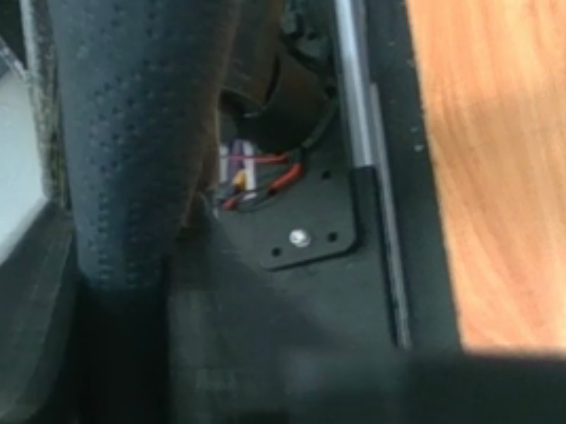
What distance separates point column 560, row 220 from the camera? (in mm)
498
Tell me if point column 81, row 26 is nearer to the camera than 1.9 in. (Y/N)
N
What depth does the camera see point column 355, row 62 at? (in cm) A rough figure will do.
59
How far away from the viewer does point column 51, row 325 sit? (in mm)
89
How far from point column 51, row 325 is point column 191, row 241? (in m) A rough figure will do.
0.03
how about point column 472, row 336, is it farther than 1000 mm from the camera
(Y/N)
N
